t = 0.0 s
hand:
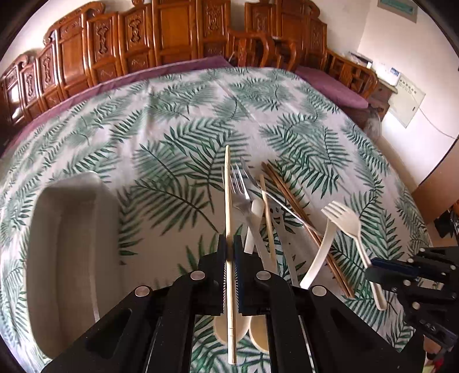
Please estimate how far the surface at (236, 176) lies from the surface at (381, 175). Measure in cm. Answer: 30.1
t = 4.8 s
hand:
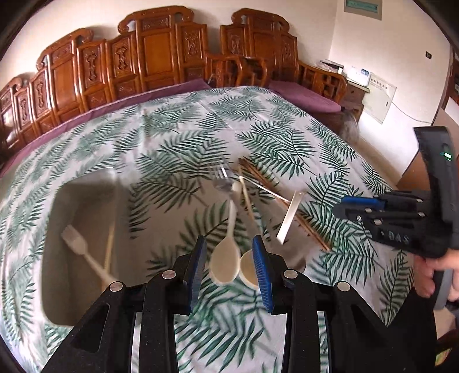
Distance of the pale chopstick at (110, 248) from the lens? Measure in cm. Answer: 18.5
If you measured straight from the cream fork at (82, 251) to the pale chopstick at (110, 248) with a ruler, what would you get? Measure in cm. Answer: 4.8
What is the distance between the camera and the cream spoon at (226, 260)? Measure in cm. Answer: 18.5
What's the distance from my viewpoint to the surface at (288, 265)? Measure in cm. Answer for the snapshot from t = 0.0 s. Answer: 16.5
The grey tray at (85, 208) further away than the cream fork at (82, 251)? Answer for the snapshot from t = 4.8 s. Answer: yes
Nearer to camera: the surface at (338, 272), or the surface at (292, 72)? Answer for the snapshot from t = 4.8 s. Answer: surface at (338, 272)
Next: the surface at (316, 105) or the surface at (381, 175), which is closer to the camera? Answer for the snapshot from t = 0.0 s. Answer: surface at (381, 175)
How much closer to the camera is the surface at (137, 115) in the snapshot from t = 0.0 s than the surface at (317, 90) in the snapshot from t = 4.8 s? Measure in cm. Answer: 82.5
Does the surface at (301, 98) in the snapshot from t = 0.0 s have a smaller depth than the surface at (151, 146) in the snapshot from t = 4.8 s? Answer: no
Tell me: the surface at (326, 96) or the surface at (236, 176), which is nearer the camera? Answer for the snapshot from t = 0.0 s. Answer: surface at (236, 176)
